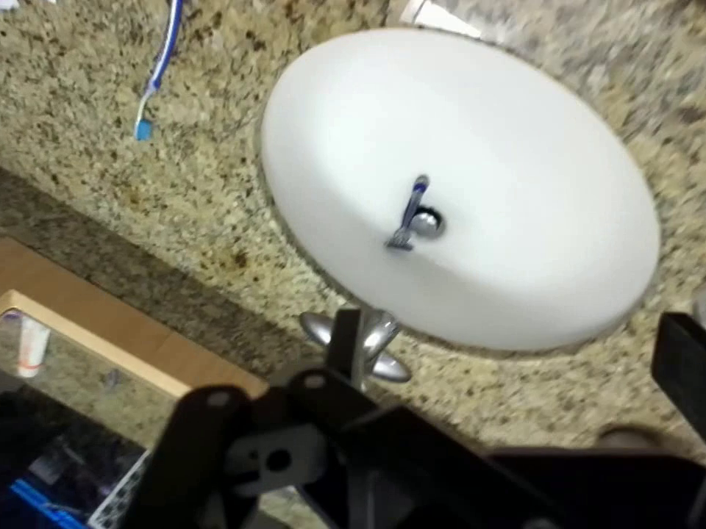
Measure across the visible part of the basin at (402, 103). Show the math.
Actual size ≈ 39.8 cm
Opposite edges: (275, 86), (642, 294)
Size in pixels = √((642 − 275)² + (294 − 86)²) = 422 px
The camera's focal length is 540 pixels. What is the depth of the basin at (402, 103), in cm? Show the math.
Distance = focal length × actual size / size in pixels = 540 × 39.8 / 422 = 50.9 cm
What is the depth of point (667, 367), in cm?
15.4
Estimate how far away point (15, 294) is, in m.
0.589
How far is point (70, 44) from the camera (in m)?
0.539
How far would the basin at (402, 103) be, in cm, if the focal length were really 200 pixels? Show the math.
Distance = focal length × actual size / size in pixels = 200 × 39.8 / 422 = 18.9 cm
